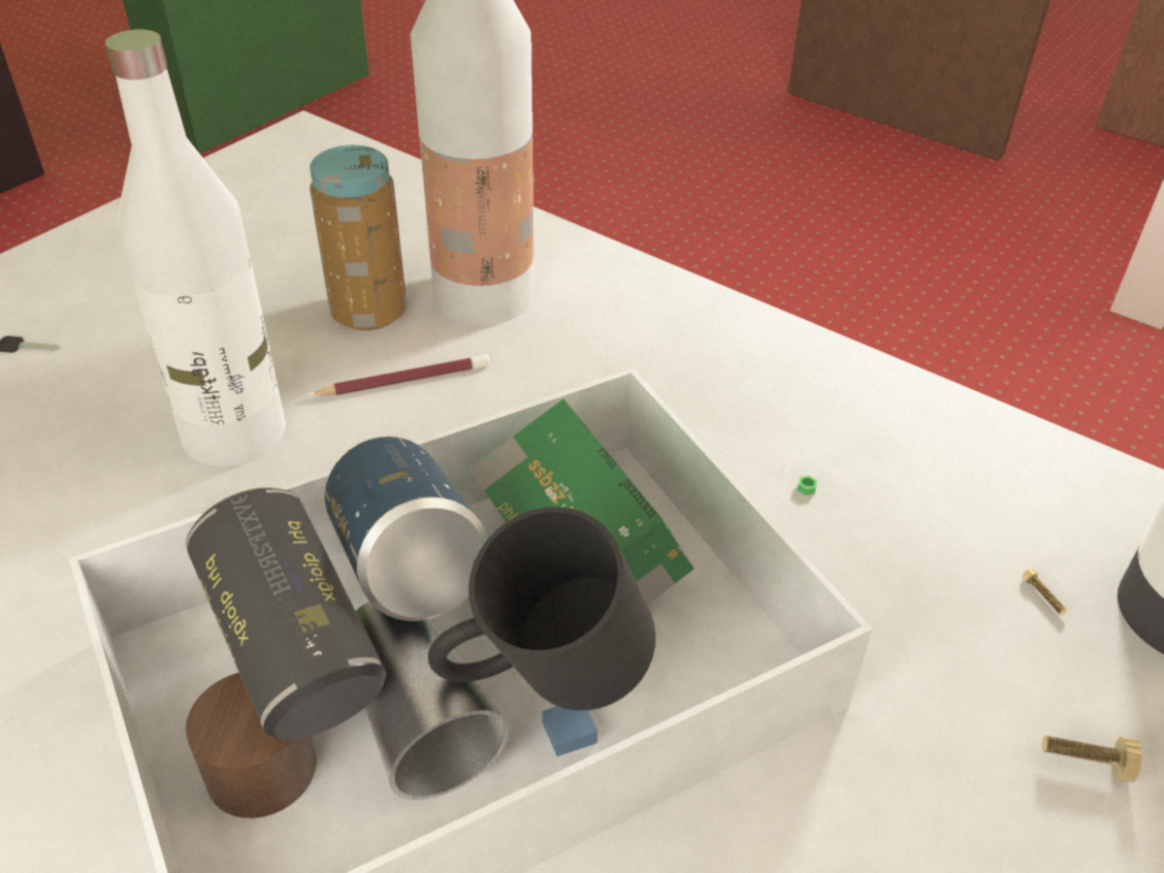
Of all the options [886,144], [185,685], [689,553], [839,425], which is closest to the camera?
[185,685]

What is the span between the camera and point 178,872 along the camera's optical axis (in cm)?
57.6

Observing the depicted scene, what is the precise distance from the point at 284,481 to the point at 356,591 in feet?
0.40

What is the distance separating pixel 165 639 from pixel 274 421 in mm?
190

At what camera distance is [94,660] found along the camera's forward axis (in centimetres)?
68.6

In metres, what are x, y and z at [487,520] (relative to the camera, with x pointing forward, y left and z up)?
(0.775, 0.065, -0.058)

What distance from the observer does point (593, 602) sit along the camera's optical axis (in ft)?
2.08

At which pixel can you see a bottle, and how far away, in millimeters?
[191, 272], 704 millimeters

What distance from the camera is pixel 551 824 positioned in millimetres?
574

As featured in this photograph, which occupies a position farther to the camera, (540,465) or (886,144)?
(886,144)

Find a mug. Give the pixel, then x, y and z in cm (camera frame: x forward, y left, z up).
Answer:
[552,606], at (63.8, 1.7, -9.7)

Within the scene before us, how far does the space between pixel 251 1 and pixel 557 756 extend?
85.94 inches

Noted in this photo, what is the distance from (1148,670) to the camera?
694 millimetres

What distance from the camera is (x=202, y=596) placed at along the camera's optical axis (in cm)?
71.2

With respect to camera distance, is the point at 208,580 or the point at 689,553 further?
the point at 689,553

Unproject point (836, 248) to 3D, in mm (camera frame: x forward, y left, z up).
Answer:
(2211, -503, 371)

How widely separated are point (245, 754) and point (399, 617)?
0.344ft

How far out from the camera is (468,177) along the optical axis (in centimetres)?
85.3

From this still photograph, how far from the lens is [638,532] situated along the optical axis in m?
0.65
